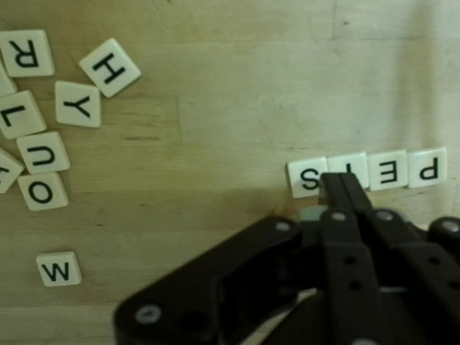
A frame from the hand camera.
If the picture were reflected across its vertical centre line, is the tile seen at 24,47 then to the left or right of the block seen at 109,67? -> right
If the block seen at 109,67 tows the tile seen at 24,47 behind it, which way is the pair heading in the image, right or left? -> right
